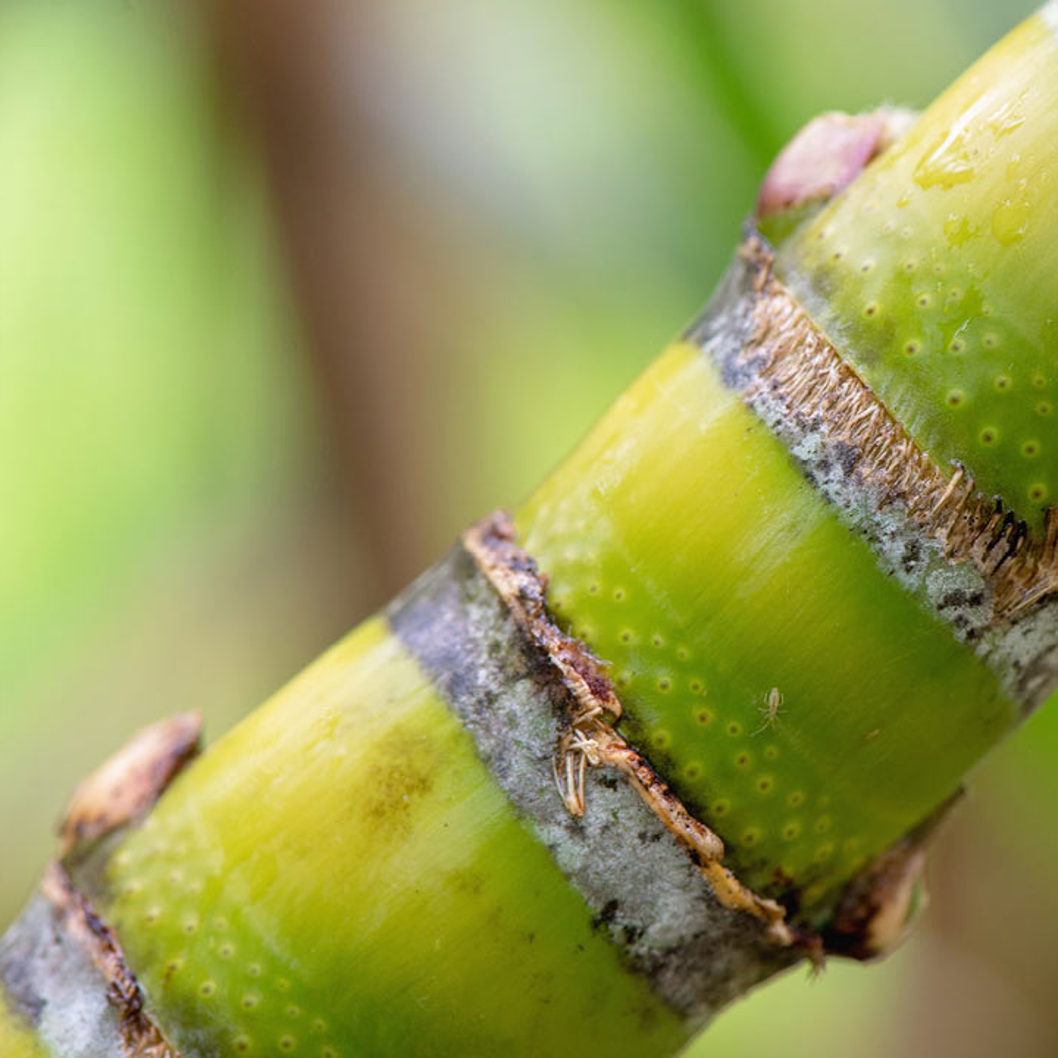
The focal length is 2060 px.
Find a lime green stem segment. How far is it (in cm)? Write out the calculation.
Position in the image: (750, 631)
Edges: (603, 420), (898, 835)
Apparent size = √((898 − 603)² + (835 − 420)²) = 509 px
Real size ≈ 3.4 cm
Depth = focal length × real size / apparent size = 2060 × 3.4 / 509 = 13.8 cm
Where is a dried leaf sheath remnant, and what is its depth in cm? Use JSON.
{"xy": [902, 468], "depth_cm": 13.5}
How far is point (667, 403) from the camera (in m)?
0.142
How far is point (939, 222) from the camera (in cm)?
13.4
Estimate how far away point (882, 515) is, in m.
0.136
